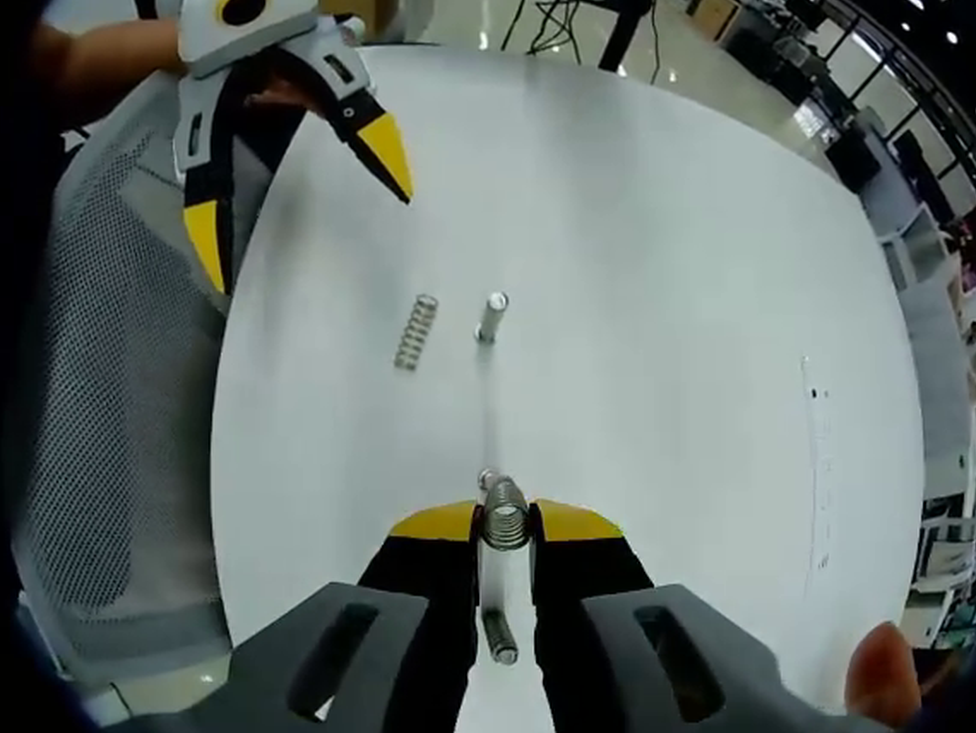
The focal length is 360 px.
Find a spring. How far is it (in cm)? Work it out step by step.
Location: (423, 310)
Edges: (402, 369), (429, 295)
Size in pixels = sqrt((429 - 402)^2 + (369 - 295)^2) = 79 px
Physical size ≈ 5.5 cm
Depth = focal length * physical size / size in pixels = 360 * 5.5 / 79 = 25.1 cm
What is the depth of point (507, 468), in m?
0.228
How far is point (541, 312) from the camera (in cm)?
26.6
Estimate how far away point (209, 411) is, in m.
0.235
